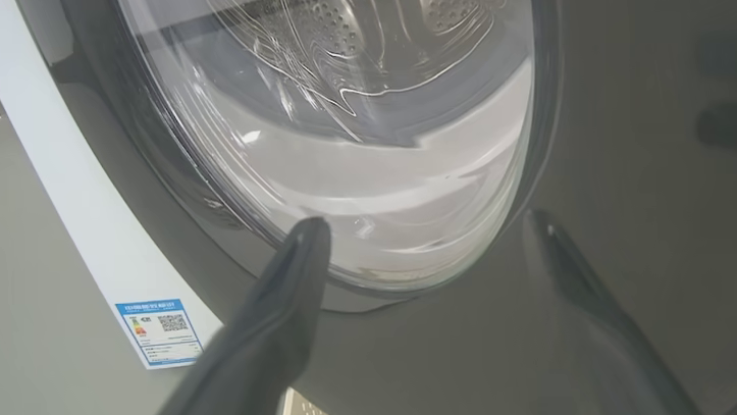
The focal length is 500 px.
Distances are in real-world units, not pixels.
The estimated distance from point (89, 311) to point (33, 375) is 91 mm.
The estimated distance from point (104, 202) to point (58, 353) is 295 mm.
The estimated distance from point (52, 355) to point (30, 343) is 41 mm.
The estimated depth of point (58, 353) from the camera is 658 mm.
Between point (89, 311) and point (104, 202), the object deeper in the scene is point (89, 311).
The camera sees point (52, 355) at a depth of 657 mm.
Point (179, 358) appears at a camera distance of 591 mm.
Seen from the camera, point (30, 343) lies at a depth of 673 mm.
